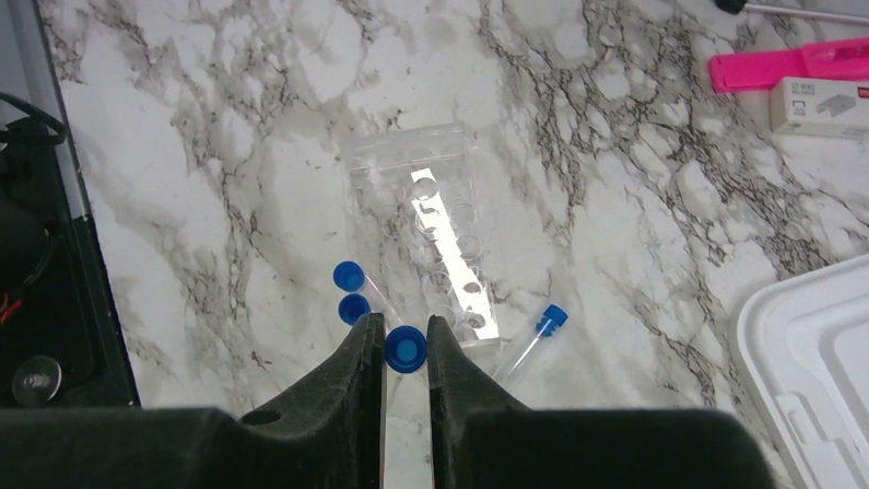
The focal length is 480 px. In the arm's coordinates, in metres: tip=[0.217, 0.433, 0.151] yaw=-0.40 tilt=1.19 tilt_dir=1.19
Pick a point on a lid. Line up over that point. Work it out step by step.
Lid: at (809, 333)
Spot straight below the gripper: (429, 369)
Offset right in the image ~ 0.207 m
Offset up in the image ~ 0.014 m
Image right, in the arm's axes = (cos(yaw), sin(yaw)) = (cos(-0.40), sin(-0.40)) = (0.921, -0.389)
Image up, in the arm's axes = (-sin(yaw), cos(yaw)) = (0.389, 0.921)
Move = offset right * image right + offset up * image up = 0.207 * (0.921, -0.389) + 0.014 * (0.389, 0.921) = (0.196, -0.068) m
Target = tip + move = (0.217, 0.433) + (0.196, -0.068) = (0.413, 0.365) m
Distance to move = sqrt(0.196**2 + (-0.068)**2) = 0.207 m
Already lined up (within 0.02 m)? 0.207 >= 0.02, so no
